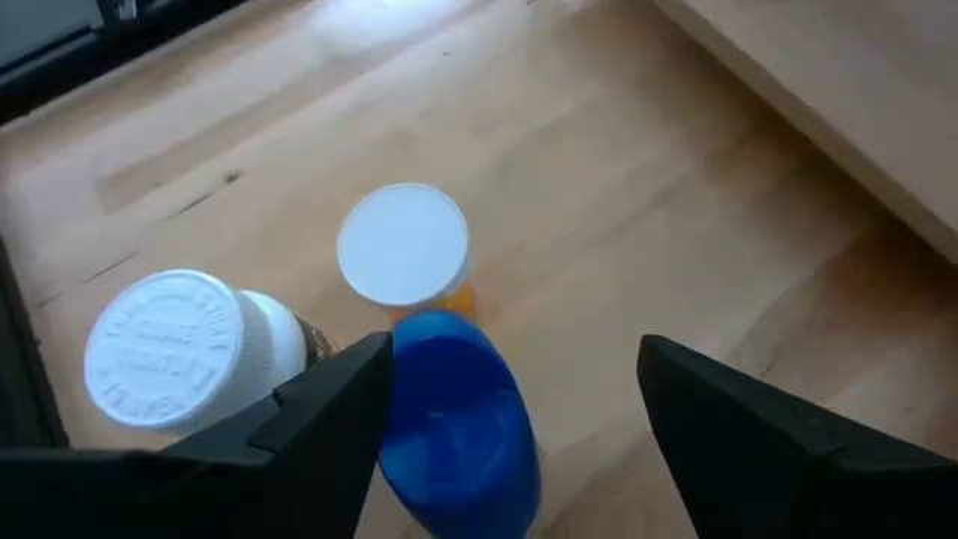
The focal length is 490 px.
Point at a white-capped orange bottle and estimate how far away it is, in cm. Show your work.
Location: (404, 247)
Endpoints: (336, 253), (467, 250)
Span in the image = √((467 − 336)² + (253 − 250)²) = 131 px
Real span ≈ 4.5 cm
Depth = focal length × real span ÷ span in the image = 490 × 4.5 ÷ 131 = 16.8 cm
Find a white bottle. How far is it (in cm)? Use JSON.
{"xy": [172, 346], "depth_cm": 12.6}
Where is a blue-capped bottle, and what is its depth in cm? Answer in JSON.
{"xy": [457, 427], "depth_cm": 10.7}
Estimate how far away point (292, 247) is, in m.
0.24
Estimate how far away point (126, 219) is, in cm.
25.1
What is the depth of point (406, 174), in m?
0.25
